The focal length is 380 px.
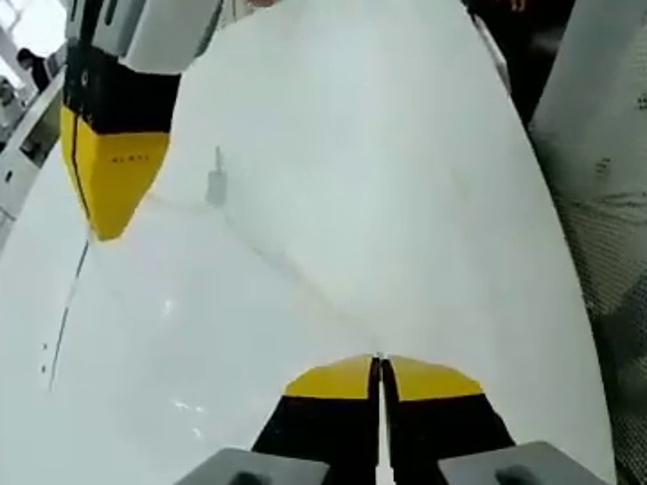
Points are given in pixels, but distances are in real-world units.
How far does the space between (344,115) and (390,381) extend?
31.1 cm

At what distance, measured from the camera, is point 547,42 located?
0.611 metres

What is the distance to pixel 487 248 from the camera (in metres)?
0.233

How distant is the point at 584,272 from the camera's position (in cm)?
22.2

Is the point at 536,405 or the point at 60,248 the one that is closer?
the point at 536,405

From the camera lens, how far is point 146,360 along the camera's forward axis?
12.88 inches

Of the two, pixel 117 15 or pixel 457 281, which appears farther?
pixel 457 281

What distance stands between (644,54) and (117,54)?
24.2 centimetres

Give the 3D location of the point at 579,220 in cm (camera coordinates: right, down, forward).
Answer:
(18.1, -1.0, 22.7)

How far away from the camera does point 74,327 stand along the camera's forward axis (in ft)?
1.363

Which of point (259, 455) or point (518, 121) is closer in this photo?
point (259, 455)

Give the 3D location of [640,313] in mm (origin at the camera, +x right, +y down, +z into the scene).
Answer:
(184, 52, 166)

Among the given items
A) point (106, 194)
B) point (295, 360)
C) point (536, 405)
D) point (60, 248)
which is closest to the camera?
point (106, 194)

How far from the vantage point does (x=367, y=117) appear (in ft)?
1.145

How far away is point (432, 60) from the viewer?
350 millimetres

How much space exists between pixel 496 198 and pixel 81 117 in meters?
0.248

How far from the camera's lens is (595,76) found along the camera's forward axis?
17.9 centimetres

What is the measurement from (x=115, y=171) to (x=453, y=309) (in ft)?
0.653

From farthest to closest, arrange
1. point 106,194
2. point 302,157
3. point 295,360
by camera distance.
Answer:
point 302,157 > point 295,360 > point 106,194

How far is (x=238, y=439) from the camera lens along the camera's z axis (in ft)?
0.812

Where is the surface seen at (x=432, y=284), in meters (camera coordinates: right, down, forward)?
(0.070, 0.029, 0.241)

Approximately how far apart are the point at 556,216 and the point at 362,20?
0.393 meters

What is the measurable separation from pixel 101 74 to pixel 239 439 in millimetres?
248
